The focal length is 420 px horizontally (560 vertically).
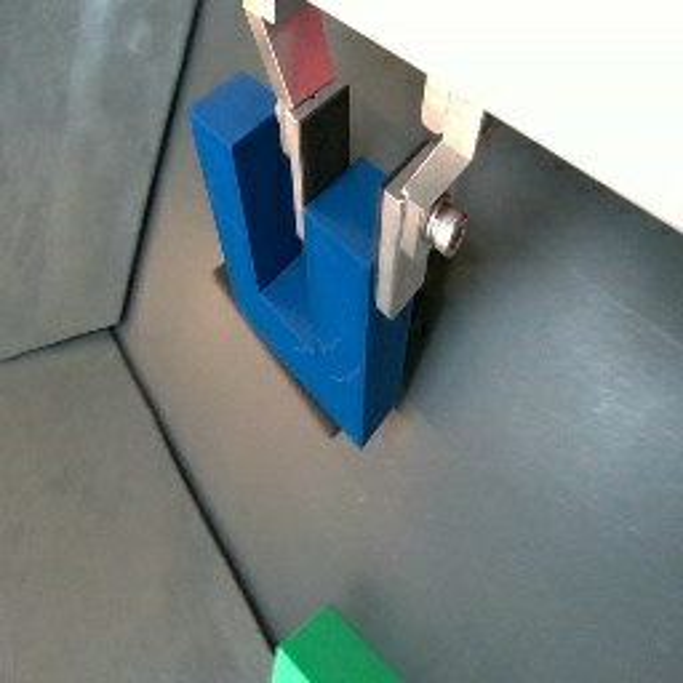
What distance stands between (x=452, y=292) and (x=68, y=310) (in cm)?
37.9

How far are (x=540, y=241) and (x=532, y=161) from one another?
2.8cm

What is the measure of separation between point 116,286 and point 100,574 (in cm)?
19.6

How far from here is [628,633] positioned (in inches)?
6.66

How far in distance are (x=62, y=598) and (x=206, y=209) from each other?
0.25m

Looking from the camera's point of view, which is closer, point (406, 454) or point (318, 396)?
point (318, 396)

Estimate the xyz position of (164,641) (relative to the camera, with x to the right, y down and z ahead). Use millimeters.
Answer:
(-121, 161, 295)

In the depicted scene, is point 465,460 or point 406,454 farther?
point 406,454

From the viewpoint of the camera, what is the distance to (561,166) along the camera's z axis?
18.0 cm

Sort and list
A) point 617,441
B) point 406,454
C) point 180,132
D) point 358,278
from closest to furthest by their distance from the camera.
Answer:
point 358,278 → point 617,441 → point 406,454 → point 180,132

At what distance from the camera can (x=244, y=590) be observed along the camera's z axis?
1.036 ft

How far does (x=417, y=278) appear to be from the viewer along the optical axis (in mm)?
132

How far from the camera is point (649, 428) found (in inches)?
6.43

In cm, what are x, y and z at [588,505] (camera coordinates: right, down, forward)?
(10.9, 5.3, 17.7)

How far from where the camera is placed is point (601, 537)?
174 millimetres

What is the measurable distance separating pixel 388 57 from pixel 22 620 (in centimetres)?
38.9

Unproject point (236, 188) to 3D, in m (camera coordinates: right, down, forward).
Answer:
(-0.040, -0.047, 0.170)

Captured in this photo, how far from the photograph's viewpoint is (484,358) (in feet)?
0.67

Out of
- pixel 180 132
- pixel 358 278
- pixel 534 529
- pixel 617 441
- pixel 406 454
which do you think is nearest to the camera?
pixel 358 278

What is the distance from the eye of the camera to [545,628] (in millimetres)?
188

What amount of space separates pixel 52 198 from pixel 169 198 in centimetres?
11.0

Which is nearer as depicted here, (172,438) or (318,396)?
(318,396)

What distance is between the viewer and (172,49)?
33.6cm
